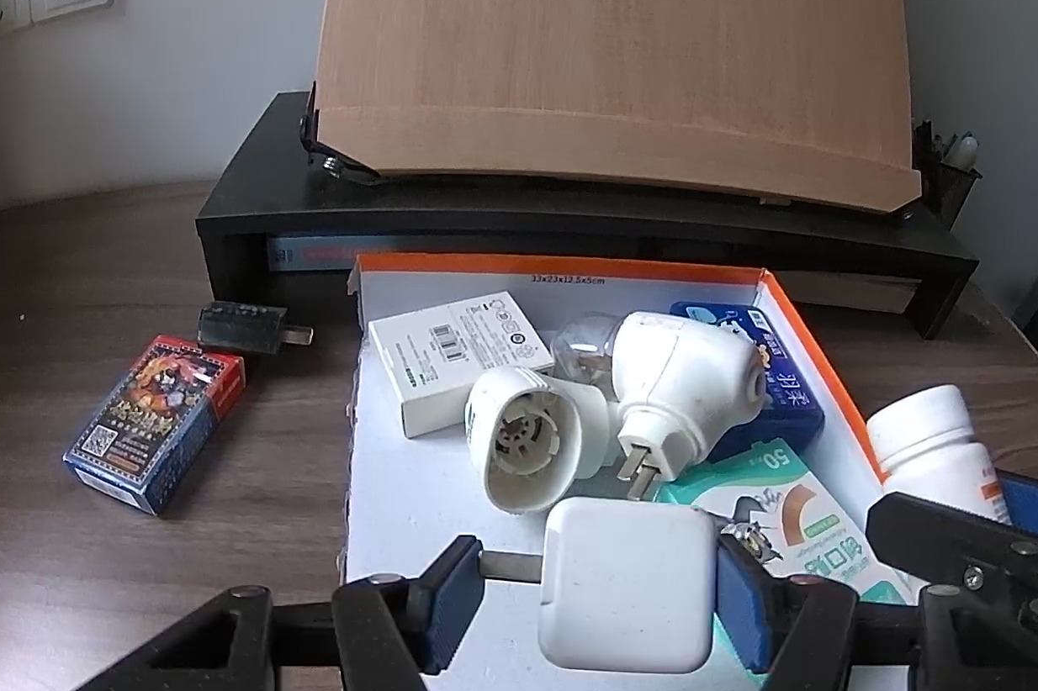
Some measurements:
### nearer the camera? the black adapter or the card pack
The card pack.

### nearer the camera? the white carton or the green plaster box
The green plaster box.

### nearer the camera? the white square charger or the wooden board
The white square charger.

### Test: the white square charger width greater than 0.082 metres? True or false?
False.

### how far the white carton seen at (x=465, y=357) from the black monitor riser seen at (x=262, y=211)
~0.128 metres.

### Determine the distance from the card pack seen at (x=153, y=421) to the wooden board seen at (x=617, y=18).
~0.329 metres.

